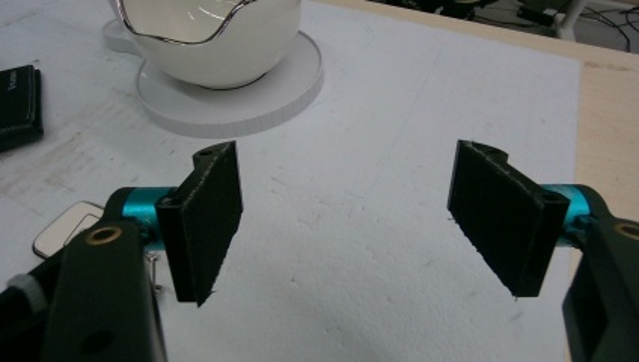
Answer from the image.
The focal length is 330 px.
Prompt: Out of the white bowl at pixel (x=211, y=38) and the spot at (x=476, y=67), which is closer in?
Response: white bowl at pixel (x=211, y=38)

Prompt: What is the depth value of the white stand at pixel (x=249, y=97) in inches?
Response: 10.5

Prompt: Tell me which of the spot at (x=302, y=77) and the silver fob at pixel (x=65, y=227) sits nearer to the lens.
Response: silver fob at pixel (x=65, y=227)

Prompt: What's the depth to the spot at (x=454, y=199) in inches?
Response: 4.5

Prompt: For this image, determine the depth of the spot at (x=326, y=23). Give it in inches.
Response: 14.7

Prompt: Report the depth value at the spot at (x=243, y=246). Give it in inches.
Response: 7.7

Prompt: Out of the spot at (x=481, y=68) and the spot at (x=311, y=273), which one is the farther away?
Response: spot at (x=481, y=68)

